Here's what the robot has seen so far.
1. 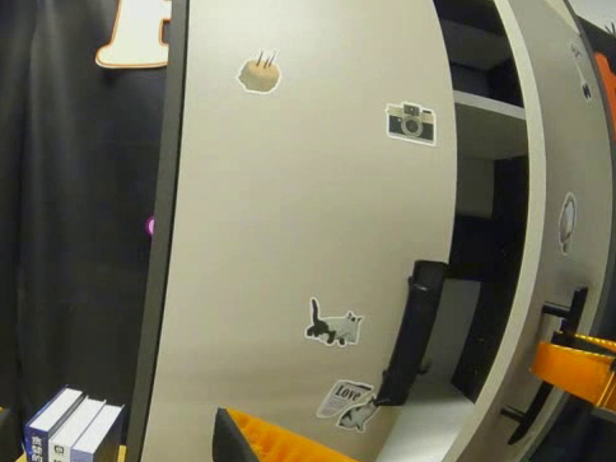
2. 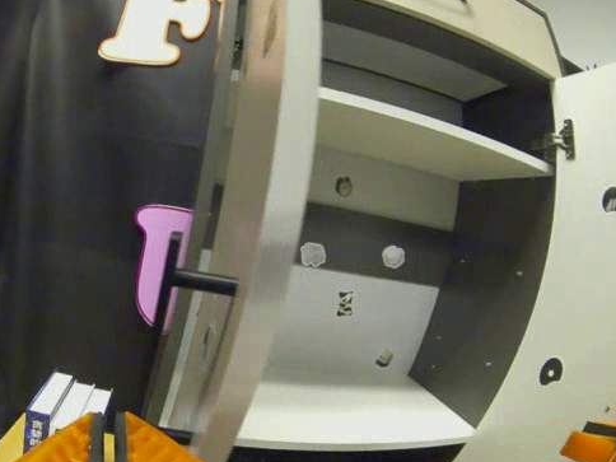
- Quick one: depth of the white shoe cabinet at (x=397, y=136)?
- Roughly 52.5 cm
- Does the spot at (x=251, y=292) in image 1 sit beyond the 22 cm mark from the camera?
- Yes
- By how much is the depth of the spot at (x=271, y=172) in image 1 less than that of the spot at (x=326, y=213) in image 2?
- 37.3 cm
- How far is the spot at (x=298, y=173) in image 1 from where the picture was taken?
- Roughly 33.5 cm
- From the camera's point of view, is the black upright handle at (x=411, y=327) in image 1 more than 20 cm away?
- Yes
